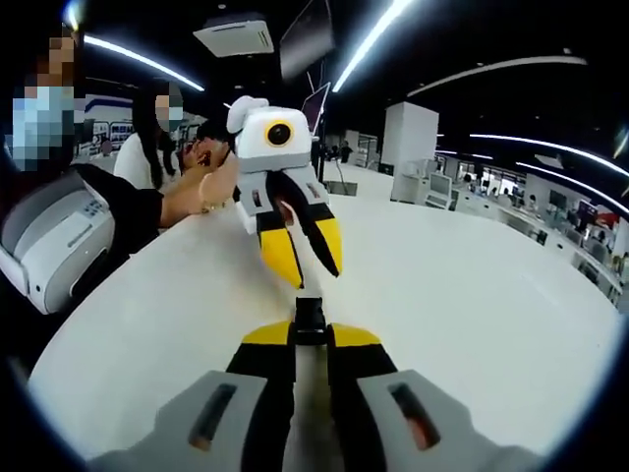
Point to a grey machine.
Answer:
(49,246)

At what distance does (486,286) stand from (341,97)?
598.7 centimetres

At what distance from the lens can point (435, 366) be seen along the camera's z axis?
114 mm

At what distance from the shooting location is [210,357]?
0.107m

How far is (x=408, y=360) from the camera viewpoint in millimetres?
122

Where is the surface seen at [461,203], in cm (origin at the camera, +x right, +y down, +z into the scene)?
(210.8, -45.0, 239.3)

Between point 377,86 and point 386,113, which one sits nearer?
point 377,86

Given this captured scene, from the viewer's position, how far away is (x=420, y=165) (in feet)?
12.567

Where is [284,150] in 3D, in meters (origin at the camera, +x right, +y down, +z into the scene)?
(-0.030, -0.086, 0.199)

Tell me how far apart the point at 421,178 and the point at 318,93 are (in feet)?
11.208

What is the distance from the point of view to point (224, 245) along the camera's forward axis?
257 mm

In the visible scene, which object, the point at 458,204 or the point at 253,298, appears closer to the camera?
the point at 253,298

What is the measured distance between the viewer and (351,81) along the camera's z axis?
144.78 inches

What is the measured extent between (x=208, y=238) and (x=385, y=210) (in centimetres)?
45.2

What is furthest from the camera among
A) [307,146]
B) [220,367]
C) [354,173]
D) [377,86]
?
[377,86]

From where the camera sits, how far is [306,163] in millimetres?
220

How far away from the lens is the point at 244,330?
0.137 metres

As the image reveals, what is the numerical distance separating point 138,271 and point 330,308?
211 millimetres
